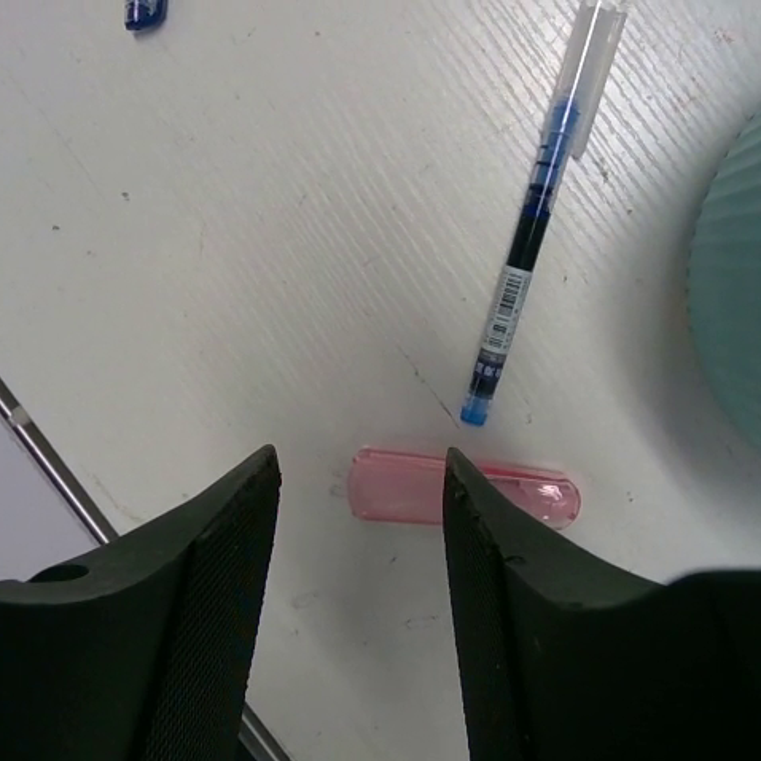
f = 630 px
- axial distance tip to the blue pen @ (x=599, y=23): 133 millimeters
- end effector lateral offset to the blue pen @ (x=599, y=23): right 73 millimeters
